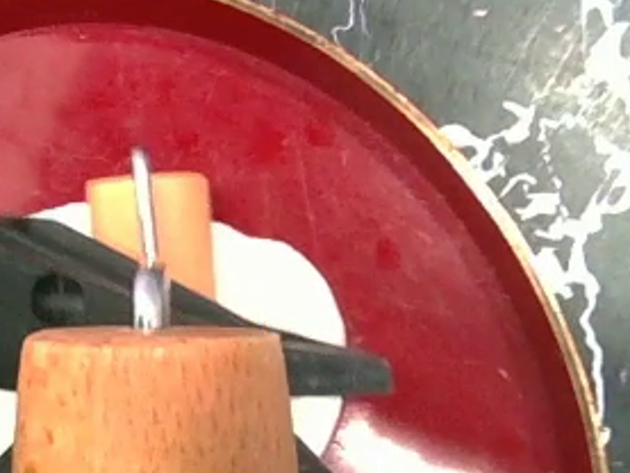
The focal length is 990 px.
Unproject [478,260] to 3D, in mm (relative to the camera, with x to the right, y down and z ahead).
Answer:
(40, 7, 257)

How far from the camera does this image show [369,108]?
25.4 cm

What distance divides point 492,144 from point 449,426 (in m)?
0.073

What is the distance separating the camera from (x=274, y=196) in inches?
10.67

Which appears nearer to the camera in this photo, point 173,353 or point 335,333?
point 173,353

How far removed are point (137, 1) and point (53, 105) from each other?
0.145ft

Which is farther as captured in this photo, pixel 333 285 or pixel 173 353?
pixel 333 285

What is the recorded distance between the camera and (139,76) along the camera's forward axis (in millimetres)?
280

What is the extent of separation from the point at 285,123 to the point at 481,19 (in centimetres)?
5.5

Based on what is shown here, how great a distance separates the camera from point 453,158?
23.9 centimetres

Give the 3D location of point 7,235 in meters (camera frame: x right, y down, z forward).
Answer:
(-0.057, 0.000, 0.178)

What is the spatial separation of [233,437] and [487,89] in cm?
18.2

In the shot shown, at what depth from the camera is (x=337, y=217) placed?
26.7 cm

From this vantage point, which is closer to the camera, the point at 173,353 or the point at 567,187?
the point at 173,353

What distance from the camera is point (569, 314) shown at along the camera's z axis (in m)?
0.257

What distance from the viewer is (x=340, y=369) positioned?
0.181 meters

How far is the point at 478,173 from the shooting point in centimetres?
26.2

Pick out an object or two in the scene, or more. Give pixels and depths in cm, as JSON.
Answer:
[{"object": "roller", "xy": [153, 455], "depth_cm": 9.1}]
